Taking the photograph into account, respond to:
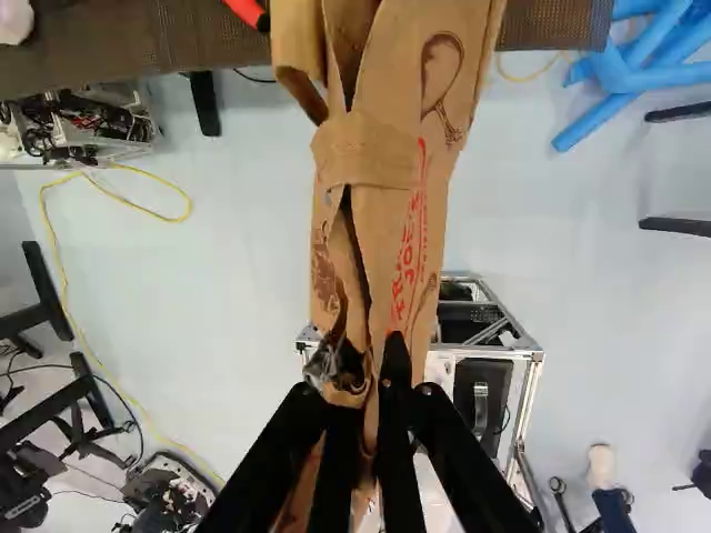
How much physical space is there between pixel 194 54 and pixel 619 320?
154.4 cm

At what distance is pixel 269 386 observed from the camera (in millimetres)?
1433

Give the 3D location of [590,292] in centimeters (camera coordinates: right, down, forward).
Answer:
(89.3, 6.2, 104.8)

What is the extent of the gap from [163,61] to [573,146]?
1144 millimetres

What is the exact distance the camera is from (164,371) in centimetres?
149.9

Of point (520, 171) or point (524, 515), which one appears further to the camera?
point (520, 171)

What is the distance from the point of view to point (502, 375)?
0.595 metres

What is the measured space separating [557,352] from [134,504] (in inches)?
107.11

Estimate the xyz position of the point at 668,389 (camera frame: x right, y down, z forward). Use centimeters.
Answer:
(133.9, 49.8, 113.0)

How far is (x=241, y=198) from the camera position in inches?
43.88

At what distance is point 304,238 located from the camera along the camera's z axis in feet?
3.750

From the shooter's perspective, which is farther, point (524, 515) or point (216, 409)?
point (216, 409)

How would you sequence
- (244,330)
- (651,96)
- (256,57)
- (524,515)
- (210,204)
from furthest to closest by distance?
(244,330)
(210,204)
(651,96)
(256,57)
(524,515)

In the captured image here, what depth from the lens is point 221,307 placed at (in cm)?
131.3

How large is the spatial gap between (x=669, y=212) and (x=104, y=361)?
2819 mm

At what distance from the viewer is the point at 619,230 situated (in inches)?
37.92

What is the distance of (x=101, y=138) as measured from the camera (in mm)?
813

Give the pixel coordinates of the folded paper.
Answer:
(383,222)
